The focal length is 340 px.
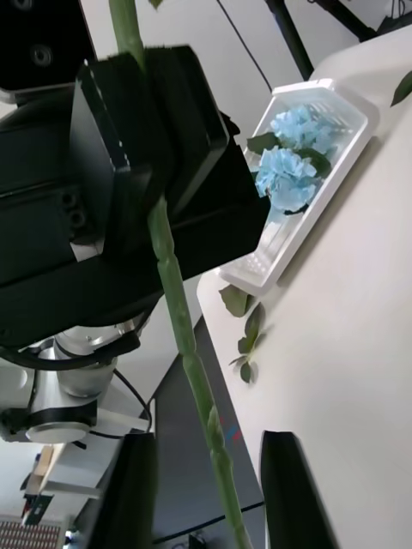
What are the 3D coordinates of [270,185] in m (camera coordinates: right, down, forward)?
(0.121, -0.157, 0.588)

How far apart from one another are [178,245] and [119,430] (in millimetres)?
3308

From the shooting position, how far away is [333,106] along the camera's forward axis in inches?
22.56

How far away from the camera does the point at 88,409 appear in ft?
1.437

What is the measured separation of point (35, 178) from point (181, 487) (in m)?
2.455

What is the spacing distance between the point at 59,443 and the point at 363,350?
41.5cm

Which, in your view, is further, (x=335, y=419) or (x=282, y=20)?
(x=282, y=20)

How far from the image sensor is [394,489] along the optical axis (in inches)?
12.91

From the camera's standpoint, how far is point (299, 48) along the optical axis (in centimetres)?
97.1

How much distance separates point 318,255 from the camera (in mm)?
576

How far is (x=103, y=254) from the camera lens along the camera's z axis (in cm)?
11.2

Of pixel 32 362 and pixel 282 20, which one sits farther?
pixel 282 20

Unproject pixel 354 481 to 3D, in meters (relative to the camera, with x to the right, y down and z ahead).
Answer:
(0.168, 0.227, 0.367)

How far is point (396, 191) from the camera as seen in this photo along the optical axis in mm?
471

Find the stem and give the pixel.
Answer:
(182,330)

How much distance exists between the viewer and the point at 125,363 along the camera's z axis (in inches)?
116.03

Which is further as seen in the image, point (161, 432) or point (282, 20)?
point (161, 432)

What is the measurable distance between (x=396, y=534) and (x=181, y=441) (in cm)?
229.0
